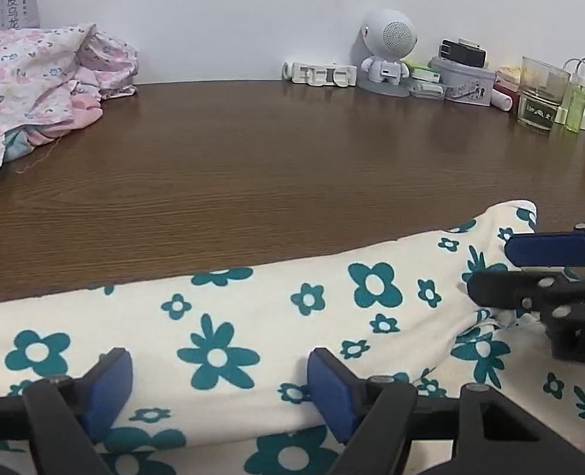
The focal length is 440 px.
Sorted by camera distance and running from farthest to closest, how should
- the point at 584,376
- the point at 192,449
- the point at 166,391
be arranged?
the point at 584,376, the point at 166,391, the point at 192,449

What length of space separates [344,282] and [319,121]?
1.007 ft

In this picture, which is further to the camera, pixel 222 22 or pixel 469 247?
pixel 222 22

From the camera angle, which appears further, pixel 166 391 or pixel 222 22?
pixel 222 22

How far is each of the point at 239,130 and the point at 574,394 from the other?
36.1 centimetres

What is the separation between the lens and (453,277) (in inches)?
8.69

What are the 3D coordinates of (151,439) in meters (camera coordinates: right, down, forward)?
(-0.043, 0.063, 0.122)

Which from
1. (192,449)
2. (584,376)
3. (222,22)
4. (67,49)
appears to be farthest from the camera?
(222,22)

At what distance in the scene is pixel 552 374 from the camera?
17.3 centimetres

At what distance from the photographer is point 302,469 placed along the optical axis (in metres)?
0.126

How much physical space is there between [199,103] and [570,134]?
24.74 inches

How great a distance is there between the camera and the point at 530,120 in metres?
0.621

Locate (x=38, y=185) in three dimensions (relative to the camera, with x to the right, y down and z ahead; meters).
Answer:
(-0.189, -0.042, 0.292)

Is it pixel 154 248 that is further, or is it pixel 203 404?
pixel 154 248

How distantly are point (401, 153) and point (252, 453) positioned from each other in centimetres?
34.4

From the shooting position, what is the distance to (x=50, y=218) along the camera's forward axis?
0.254 m

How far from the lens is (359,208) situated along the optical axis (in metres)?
0.306

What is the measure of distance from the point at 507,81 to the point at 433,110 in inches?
9.64

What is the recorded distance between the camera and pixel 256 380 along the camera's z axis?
161mm

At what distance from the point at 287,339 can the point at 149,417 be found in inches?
2.68

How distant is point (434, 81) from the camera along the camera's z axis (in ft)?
2.154

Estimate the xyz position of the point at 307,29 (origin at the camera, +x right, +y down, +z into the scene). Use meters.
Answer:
(0.032, -0.317, 0.622)

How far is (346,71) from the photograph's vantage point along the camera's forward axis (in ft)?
2.076
